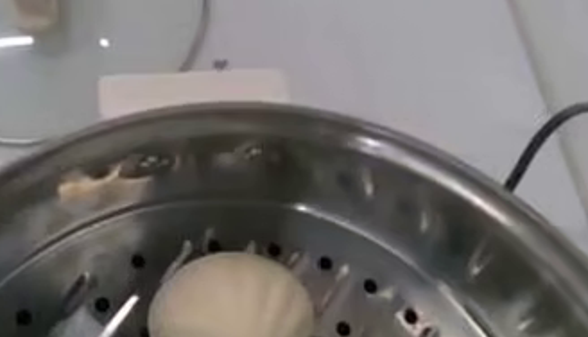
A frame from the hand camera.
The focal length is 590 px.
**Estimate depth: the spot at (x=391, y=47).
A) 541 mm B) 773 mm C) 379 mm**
A

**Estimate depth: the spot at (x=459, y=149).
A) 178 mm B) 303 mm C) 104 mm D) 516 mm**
D

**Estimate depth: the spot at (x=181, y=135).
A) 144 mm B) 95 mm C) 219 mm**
C

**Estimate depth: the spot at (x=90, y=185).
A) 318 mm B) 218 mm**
B

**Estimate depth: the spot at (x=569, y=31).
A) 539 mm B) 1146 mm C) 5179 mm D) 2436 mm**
A

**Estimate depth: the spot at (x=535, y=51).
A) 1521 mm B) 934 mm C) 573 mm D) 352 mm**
C

